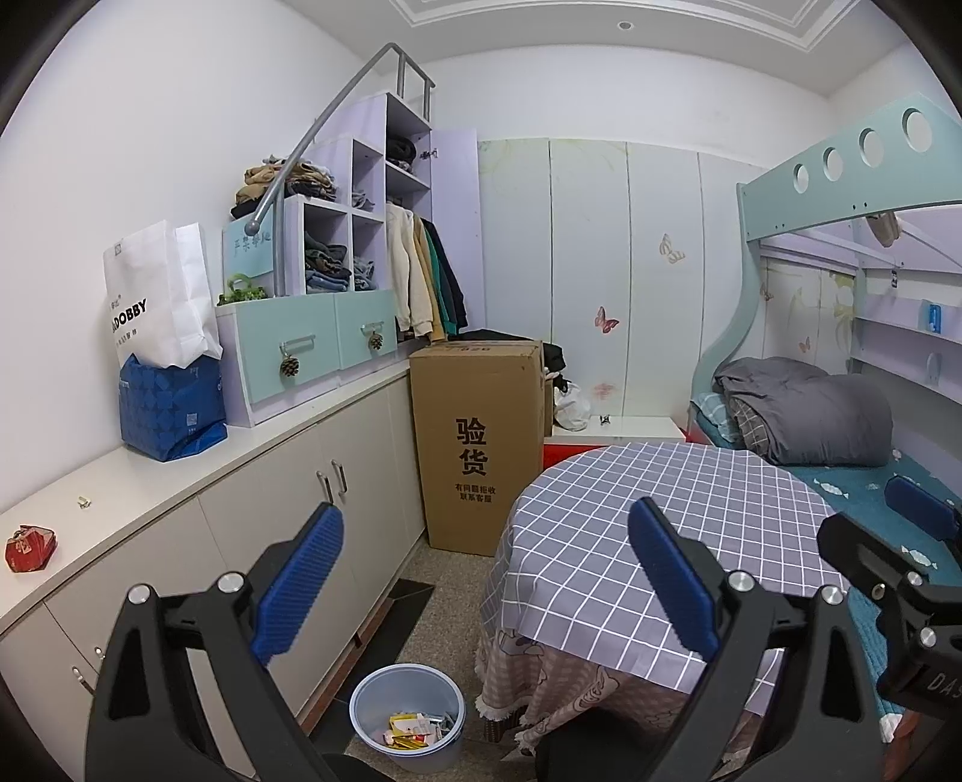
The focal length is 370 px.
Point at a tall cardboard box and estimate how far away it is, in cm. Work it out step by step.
Location: (481, 445)
Opposite edges: (418, 451), (542, 443)
Apparent size = √((542 − 418)² + (451 − 443)²) = 124 px
Real size ≈ 46.3 cm
Depth = focal length × real size ÷ apparent size = 370 × 46.3 ÷ 124 = 138.2 cm
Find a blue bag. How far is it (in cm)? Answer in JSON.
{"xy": [171, 403], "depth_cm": 55.1}
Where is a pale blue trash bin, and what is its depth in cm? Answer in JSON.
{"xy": [409, 716], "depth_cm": 65.7}
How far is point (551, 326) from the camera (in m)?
1.842
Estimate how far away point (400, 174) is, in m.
1.402
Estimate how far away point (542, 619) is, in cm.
35.4
